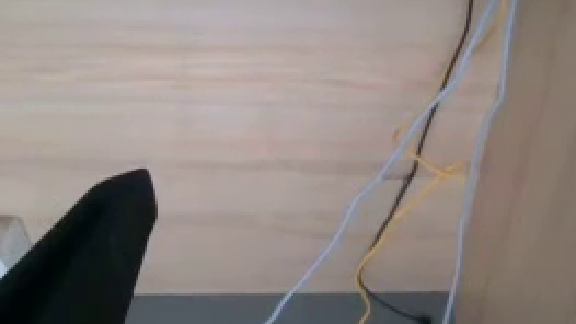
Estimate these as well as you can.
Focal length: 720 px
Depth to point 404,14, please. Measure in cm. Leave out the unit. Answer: 92.5
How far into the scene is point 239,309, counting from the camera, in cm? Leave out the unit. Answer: 132.3
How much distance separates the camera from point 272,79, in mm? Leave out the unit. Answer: 1012
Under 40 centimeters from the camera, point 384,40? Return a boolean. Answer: false
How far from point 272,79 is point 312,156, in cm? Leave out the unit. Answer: 14.6
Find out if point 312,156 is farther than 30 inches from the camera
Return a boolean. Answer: true
